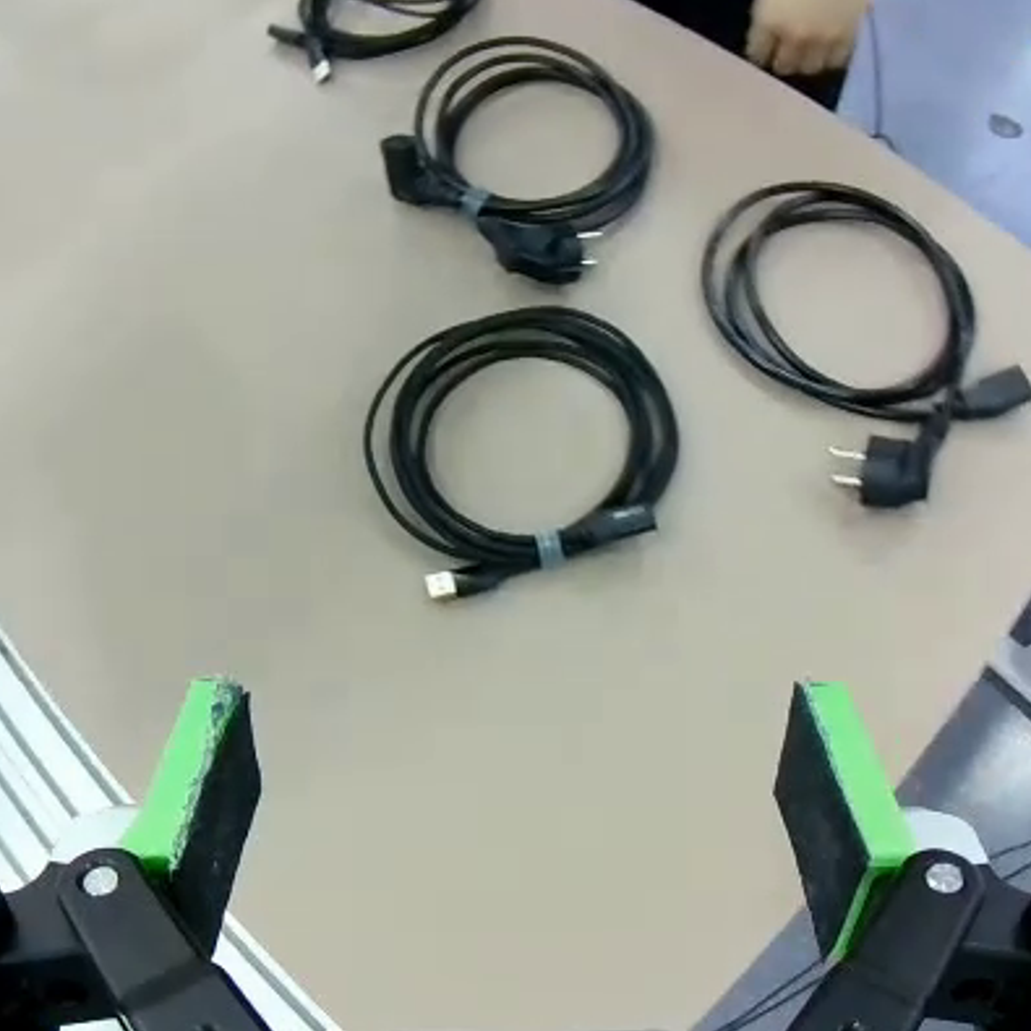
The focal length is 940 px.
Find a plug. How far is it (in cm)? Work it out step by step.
Location: (538, 251)
Edges: (498, 251), (589, 256)
Size in the image = sqrt((589 - 498)^2 + (256 - 251)^2) = 91 px
Real size ≈ 5.1 cm
Distance from the camera = focal length * real size / size in the image = 940 * 5.1 / 91 = 52.7 cm
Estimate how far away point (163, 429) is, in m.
0.513
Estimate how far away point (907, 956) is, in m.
0.079
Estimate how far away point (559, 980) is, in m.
0.396
